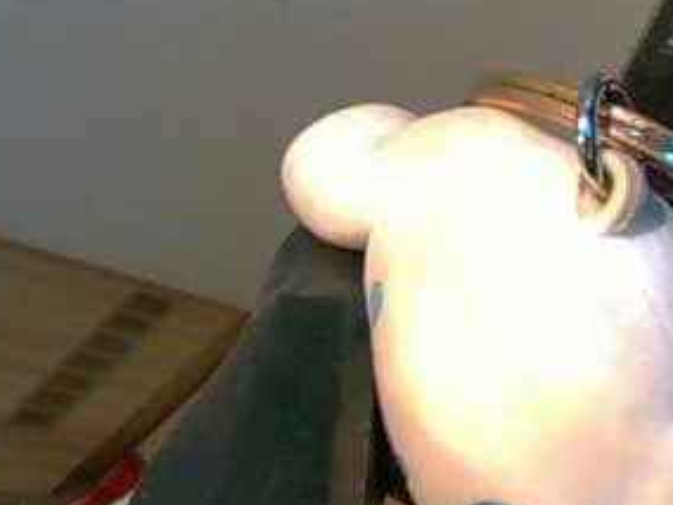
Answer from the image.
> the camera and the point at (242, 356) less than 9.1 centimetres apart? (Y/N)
Y.
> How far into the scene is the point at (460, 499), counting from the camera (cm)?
The camera is 6.3 centimetres from the point at (460, 499).
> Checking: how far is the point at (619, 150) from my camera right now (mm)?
That's 68 millimetres.
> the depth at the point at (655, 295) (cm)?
6.2 centimetres, roughly.
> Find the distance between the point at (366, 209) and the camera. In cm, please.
The point at (366, 209) sits about 7.4 centimetres away.
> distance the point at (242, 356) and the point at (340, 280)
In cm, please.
Approximately 0.9 centimetres.
